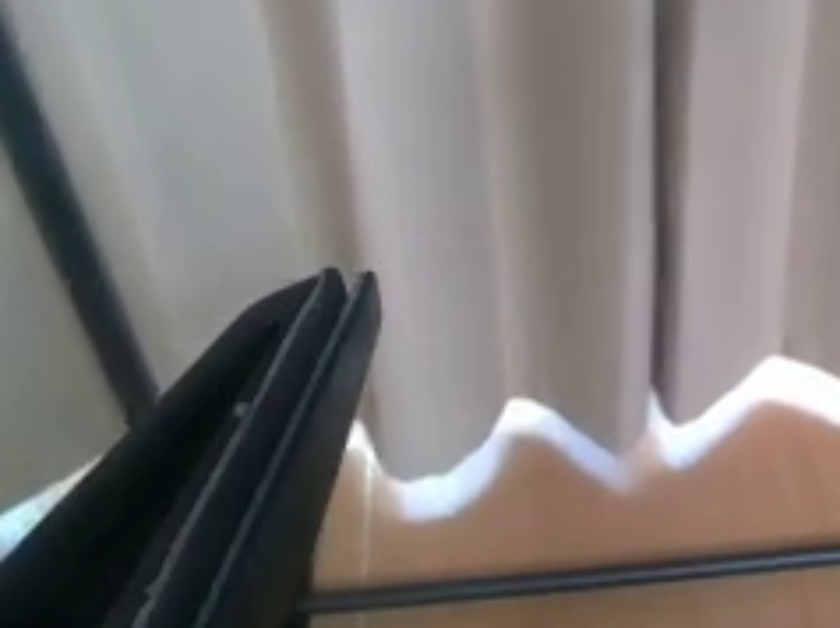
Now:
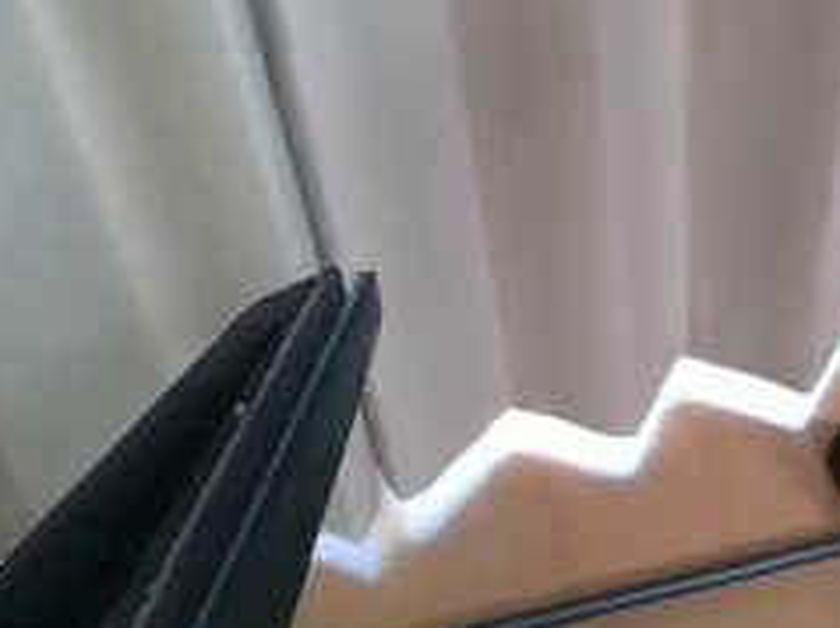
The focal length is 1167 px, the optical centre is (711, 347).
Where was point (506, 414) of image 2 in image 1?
[769, 360]
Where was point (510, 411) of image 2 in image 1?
[773, 357]
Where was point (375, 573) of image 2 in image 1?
[630, 491]
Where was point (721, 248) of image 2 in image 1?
out of view
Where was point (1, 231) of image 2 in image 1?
[399, 121]
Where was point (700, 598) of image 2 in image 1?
out of view
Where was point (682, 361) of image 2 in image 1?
out of view
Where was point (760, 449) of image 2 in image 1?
out of view
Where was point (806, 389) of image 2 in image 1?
out of view
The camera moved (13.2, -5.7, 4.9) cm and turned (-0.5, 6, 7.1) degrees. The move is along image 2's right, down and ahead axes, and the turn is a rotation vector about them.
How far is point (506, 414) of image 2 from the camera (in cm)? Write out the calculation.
Same point in image 1: (769, 360)
Lens distortion: small
With the camera's turn undone = (769, 360) rotated by (0.5, -6, -7.1) degrees = (648, 350)
Parallax in x = 648 - 506 = 142 px
Pixels from centre = 648 - 711 = -63 px
Depth = (focal length · move right - pixels from centre · move ahead) / parallax = (1167 · 13.2 - (-63) · 4.9) / 142 = (15404.4 - (-308.7)) / 142 = 15713.1 / 142 = 110.7 cm
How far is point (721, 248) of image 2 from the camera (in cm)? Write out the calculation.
Same point in image 1: out of view, so can't triangulate
Depth by eye ≈ 103.9 cm
